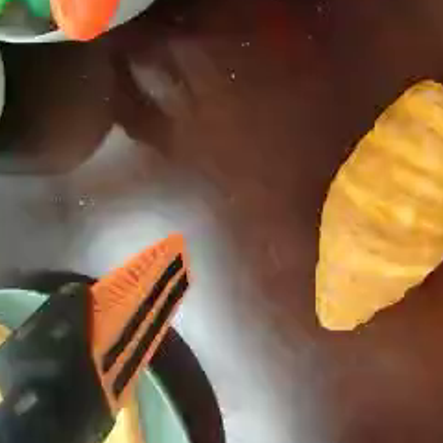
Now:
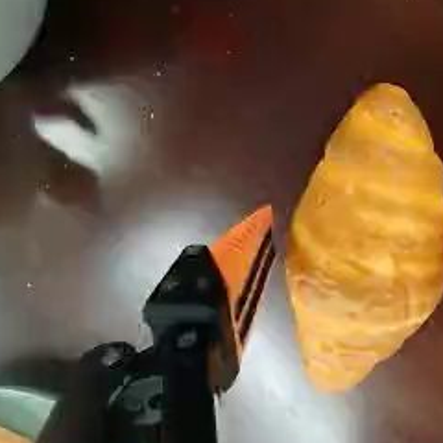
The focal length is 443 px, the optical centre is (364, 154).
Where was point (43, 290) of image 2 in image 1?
[92, 211]
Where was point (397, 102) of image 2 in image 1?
[439, 95]
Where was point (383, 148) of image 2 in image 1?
[423, 126]
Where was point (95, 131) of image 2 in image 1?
[179, 84]
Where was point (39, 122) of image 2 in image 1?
[135, 68]
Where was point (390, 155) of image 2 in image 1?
[427, 133]
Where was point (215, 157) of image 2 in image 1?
[277, 120]
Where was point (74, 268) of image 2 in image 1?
[127, 195]
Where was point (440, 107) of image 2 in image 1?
out of view
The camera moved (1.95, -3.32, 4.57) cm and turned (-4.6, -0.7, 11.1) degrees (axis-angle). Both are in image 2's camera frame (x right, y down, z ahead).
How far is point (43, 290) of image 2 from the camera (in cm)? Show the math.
Same point in image 1: (92, 211)
Lens distortion: too large to triangulate
Estimated depth ≈ 27.0 cm
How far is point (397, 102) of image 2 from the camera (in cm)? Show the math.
Same point in image 1: (439, 95)
Lens distortion: small
With the camera's turn undone = (439, 95) rotated by (4.6, 0.7, -11.1) degrees = (429, 44)
Disparity in y = 44 − 102 = -58 px
Pixels from centre = 44 − 154 = -110 px
Depth = (focal length × move down − pixels from centre × move ahead) / disparity = (443 × (-3.32) − (-110) × 4.57) / (-58) = (-1470.76 − (-502.7)) / (-58) = -968.06 / (-58) = 16.7 cm
